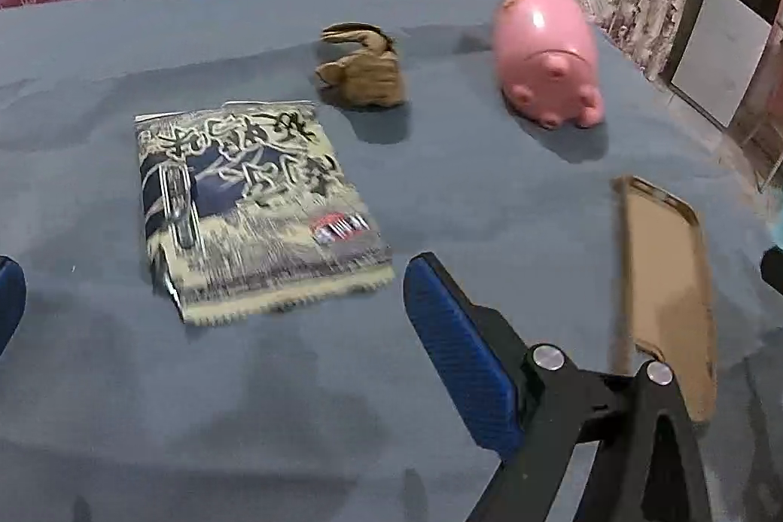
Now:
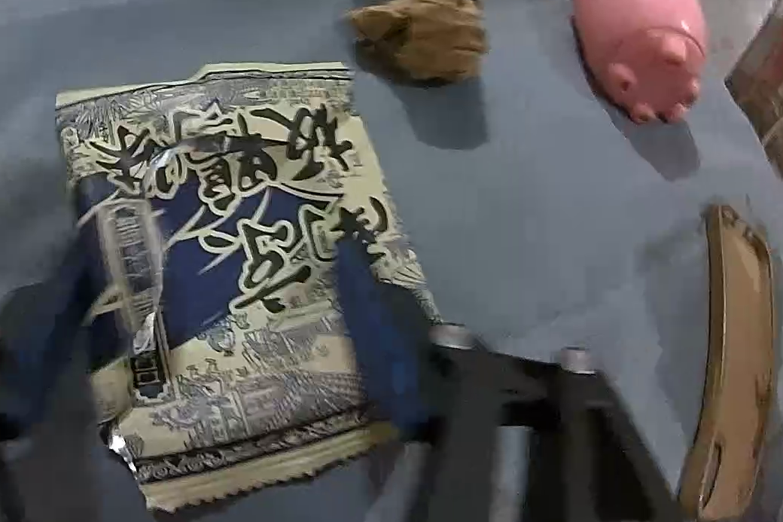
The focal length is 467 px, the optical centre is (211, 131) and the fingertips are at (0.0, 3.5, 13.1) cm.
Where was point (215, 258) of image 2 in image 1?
[228, 181]
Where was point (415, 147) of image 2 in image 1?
[356, 142]
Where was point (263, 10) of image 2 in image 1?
[262, 71]
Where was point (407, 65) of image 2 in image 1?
[350, 96]
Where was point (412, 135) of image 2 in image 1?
[355, 137]
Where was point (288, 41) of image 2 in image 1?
[278, 88]
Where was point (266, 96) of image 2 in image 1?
[261, 109]
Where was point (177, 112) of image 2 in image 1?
[209, 121]
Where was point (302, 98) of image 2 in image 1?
[283, 109]
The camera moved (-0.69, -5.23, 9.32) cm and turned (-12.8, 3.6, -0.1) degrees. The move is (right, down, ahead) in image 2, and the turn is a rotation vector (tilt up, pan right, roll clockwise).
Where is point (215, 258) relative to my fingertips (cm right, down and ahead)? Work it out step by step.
In image 1: (228, 181)
Lens distortion: small
Corrected for the turn = (228, 181) rotated by (12.8, -3.6, 0.1) degrees = (199, 76)
Shift in y = 76 − 258 = -182 px
Pixels from centre = 76 − 131 = -55 px
Depth = (focal length × move down − pixels from centre × move ahead) / shift = (467 × (-5.23) − (-55) × 9.32) / (-182) = (-2442.41 − (-512.6)) / (-182) = -1929.81 / (-182) = 10.6 cm
Right of the camera = (x − centre x) × depth / focal length = (215 − 211) × 10.6 / 467 = 0.1 cm
Down from the camera = (y − centre y) × depth / focal length = (258 − 131) × 10.6 / 467 = 2.9 cm
From the fingertips = (right, down, depth) − fingertips = (0.1, 2.9, 10.6) − (0.0, 3.5, 13.1) = (0.1, -0.6, -2.5) cm
Is that point where the fingertips would close? maybe
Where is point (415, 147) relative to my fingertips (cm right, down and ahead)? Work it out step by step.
In image 1: (356, 142)
Lens distortion: small
Corrected for the turn = (356, 142) rotated by (12.8, -3.6, 0.1) degrees = (327, 37)
Shift in y = 37 − 147 = -110 px
Pixels from centre = 37 − 131 = -94 px
Depth = (focal length × move down − pixels from centre × move ahead) / shift = (467 × (-5.23) − (-94) × 9.32) / (-110) = (-2442.41 − (-876.08)) / (-110) = -1566.33 / (-110) = 14.2 cm
Right of the camera ≈ 6.7 cm
Down from the camera ≈ 0.5 cm
From the fingertips = (right, down, depth) − fingertips = (6.7, 0.5, 14.2) − (0.0, 3.5, 13.1) = (6.7, -3.0, 1.1) cm
Is that point where the fingertips would close? no
